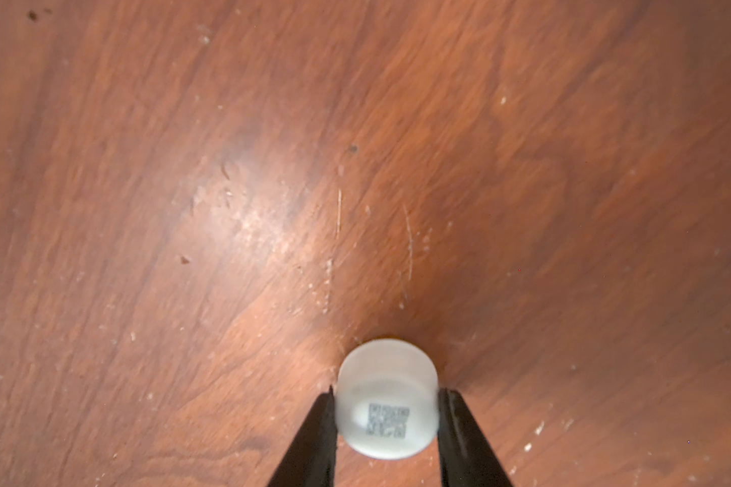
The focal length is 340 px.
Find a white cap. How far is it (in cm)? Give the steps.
Pixel: (385, 394)
Opposite edges: (336, 399), (436, 399)
Size in pixels = 436 - 336 = 100 px
Physical size ≈ 2.6 cm
Distance = focal length × physical size / size in pixels = 340 × 2.6 / 100 = 8.8 cm
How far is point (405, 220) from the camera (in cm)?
8.6
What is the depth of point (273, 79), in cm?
7.6
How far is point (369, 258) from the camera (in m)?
0.089
